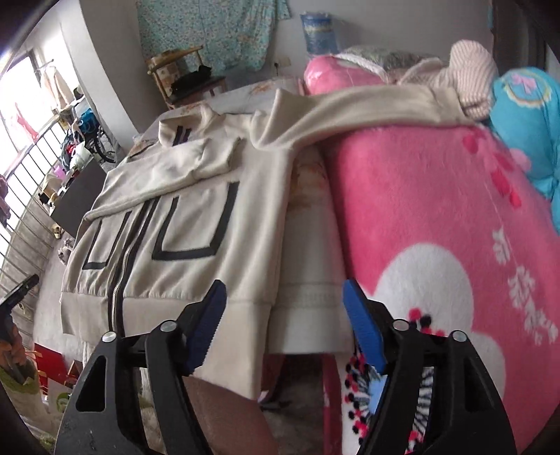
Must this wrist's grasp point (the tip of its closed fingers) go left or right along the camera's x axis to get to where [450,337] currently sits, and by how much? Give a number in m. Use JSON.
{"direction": "right", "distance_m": 0.063}

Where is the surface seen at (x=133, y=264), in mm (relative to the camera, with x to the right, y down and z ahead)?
(-204, 46, 237)

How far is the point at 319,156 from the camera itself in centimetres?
28.1

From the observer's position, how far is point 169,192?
297 mm

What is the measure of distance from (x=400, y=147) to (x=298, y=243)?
18.1cm

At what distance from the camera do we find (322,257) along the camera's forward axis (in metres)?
0.198

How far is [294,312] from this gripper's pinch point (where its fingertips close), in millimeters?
55

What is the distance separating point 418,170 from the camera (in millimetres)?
208

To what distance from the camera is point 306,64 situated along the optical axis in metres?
1.474

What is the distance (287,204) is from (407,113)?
249 mm

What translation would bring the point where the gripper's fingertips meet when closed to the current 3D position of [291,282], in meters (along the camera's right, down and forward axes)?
(0.005, 0.011, 0.060)

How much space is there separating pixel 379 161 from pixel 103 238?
44.2 cm

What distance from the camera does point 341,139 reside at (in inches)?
10.94

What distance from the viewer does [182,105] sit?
1.031 m

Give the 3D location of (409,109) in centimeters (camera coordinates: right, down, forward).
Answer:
(20.5, -19.7, 27.0)

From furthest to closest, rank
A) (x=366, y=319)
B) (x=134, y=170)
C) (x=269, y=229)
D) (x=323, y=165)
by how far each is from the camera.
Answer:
(x=134, y=170) → (x=323, y=165) → (x=269, y=229) → (x=366, y=319)

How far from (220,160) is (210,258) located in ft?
0.472

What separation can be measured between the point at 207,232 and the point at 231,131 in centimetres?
21.1

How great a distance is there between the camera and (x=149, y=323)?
0.193 metres

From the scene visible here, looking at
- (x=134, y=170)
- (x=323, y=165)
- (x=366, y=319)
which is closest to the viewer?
(x=366, y=319)

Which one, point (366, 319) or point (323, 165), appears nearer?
point (366, 319)

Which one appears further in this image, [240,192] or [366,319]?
[240,192]

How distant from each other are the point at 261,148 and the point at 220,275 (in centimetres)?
17.9

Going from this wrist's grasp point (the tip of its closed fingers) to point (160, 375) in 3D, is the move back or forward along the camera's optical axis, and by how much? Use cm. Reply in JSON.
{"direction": "back", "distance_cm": 8.5}

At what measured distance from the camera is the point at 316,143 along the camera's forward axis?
11.67 inches

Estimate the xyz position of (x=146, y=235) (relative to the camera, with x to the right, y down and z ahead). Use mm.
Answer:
(-194, 8, 257)
